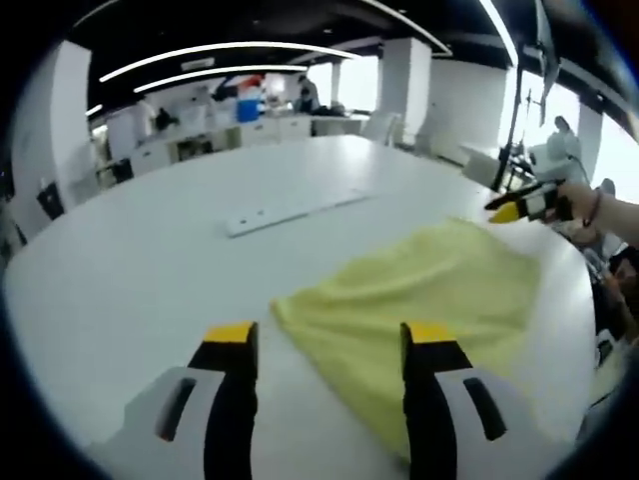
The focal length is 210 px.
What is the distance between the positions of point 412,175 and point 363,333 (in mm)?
502

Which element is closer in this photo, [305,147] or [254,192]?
[254,192]

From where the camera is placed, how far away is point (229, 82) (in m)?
4.339

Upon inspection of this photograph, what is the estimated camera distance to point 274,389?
0.128 m

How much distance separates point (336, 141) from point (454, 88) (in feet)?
14.262

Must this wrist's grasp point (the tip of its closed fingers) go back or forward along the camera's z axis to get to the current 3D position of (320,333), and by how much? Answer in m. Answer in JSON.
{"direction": "forward", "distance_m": 0.047}

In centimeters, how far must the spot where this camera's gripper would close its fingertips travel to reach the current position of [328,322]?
6.3

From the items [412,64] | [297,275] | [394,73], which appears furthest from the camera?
[394,73]

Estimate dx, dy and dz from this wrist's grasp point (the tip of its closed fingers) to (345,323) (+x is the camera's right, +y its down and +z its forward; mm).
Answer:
(19, 29, 56)

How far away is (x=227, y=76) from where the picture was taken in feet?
13.833

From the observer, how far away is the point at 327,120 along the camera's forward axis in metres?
2.856

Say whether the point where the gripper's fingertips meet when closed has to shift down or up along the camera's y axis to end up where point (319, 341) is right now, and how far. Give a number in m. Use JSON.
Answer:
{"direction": "down", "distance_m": 0.039}

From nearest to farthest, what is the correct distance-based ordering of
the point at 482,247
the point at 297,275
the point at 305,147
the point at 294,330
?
the point at 294,330, the point at 297,275, the point at 482,247, the point at 305,147

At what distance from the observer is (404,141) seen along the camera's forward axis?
11.460ft

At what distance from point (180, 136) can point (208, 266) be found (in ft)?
6.446

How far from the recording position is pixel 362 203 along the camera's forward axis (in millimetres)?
384

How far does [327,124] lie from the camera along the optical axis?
9.600 ft

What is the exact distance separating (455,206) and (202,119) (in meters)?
2.098

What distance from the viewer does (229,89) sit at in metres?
4.108

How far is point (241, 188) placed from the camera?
421 mm

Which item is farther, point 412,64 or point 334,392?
point 412,64

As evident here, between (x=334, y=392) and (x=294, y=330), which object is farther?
(x=294, y=330)

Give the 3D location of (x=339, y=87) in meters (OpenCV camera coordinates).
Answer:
(0.341, -4.056, 4.789)

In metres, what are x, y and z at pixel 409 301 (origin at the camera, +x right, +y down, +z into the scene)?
(0.085, 0.068, 0.201)

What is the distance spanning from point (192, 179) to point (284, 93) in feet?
18.616

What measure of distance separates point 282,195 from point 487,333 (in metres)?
0.392

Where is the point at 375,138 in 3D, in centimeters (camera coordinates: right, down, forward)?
(57.9, -116.3, 231.0)
